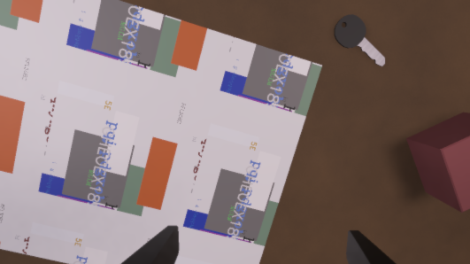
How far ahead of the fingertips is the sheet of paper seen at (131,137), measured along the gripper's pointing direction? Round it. 16 cm
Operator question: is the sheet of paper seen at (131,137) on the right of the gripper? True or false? False
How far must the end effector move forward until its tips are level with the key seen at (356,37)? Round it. 18 cm
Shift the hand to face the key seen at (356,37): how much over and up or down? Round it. Right 7 cm, up 8 cm
